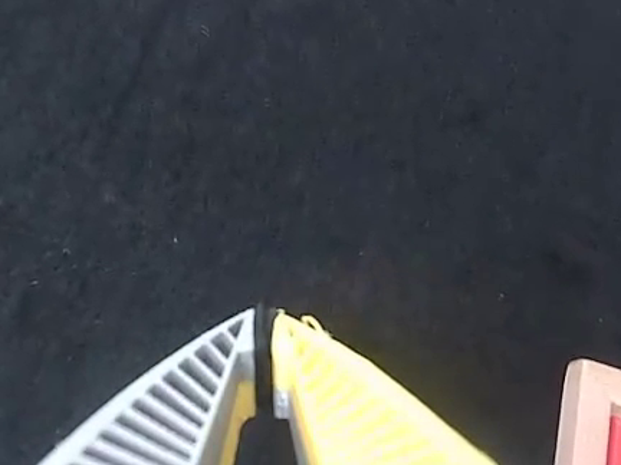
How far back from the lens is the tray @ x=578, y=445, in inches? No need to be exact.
7
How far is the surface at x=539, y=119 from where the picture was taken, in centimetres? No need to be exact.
22
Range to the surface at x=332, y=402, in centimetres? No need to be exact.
11
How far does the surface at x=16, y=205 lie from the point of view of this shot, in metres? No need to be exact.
0.18
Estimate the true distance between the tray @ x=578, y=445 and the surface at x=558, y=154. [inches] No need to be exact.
4
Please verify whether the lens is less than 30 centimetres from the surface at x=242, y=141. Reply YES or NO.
YES
